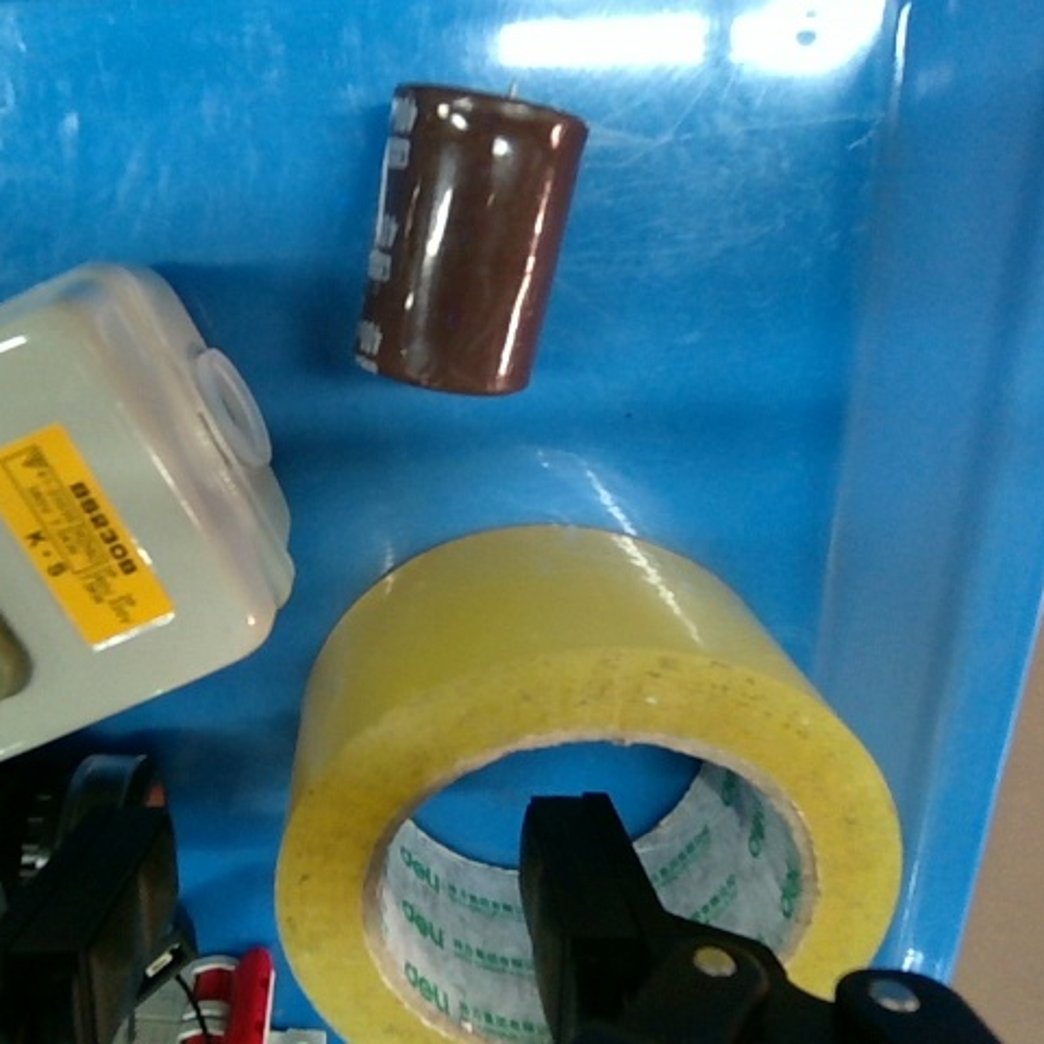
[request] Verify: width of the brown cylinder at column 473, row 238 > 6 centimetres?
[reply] No.
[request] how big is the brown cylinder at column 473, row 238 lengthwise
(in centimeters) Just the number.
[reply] 4.3
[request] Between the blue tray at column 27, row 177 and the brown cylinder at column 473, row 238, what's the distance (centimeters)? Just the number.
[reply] 7.8
